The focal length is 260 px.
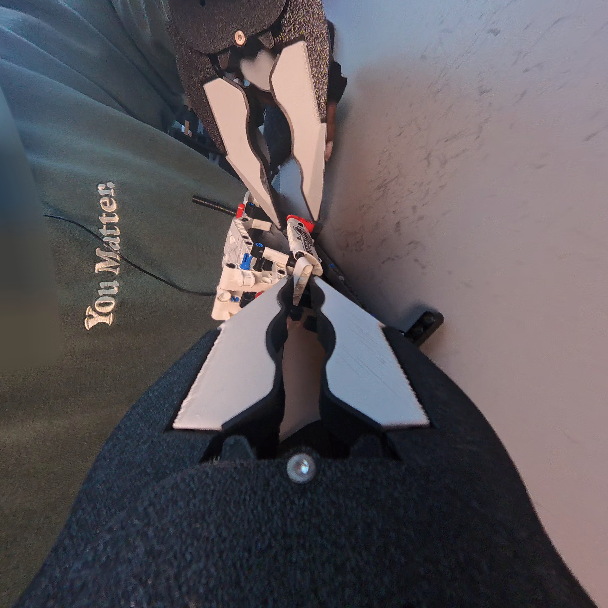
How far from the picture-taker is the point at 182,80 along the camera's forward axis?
0.543ft

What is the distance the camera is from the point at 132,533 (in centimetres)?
4.3

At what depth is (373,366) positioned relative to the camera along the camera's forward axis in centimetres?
8.0

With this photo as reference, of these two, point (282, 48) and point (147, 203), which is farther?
point (147, 203)

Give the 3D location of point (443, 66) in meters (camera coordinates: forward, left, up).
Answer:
(0.147, -0.081, 0.137)

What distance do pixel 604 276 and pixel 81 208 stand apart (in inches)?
11.73

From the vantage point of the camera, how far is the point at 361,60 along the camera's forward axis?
0.221 metres

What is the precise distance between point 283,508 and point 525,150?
0.153 meters

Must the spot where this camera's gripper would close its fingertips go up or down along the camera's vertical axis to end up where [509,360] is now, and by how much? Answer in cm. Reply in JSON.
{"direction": "down", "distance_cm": 3.8}

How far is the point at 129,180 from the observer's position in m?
0.219

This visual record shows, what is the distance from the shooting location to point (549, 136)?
0.330ft

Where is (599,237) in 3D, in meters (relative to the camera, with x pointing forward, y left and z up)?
(0.086, -0.099, 0.022)

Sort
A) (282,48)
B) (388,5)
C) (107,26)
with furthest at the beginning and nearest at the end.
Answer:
(107,26)
(388,5)
(282,48)

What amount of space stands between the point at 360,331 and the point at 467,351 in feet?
0.203

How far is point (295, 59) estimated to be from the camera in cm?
15.0

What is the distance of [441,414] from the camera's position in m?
0.066

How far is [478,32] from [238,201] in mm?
221

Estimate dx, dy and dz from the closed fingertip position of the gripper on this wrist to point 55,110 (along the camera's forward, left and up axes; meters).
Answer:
(0.055, 0.203, 0.143)

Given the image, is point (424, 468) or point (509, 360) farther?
point (509, 360)

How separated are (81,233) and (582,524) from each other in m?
0.303

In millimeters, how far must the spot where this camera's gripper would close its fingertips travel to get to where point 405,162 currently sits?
102

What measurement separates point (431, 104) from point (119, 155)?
0.247m

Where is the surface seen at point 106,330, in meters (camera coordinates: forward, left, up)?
(0.182, 0.141, -0.019)

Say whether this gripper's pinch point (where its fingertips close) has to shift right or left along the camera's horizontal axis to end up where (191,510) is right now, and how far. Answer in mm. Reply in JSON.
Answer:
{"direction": "left", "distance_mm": 20}

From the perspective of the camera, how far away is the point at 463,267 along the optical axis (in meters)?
0.125

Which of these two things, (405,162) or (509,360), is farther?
(405,162)

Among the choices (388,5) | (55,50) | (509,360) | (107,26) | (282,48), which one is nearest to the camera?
(509,360)
